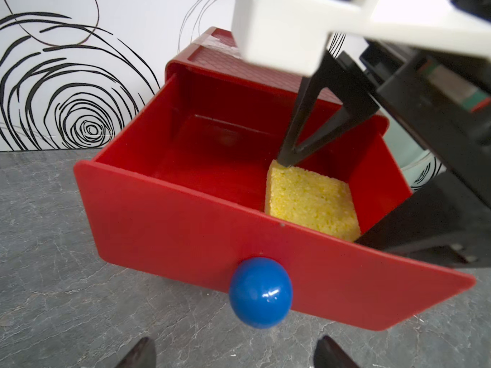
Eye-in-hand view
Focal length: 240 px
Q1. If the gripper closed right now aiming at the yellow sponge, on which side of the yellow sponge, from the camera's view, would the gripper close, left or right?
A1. left

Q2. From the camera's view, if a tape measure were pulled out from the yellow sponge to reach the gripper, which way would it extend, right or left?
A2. left

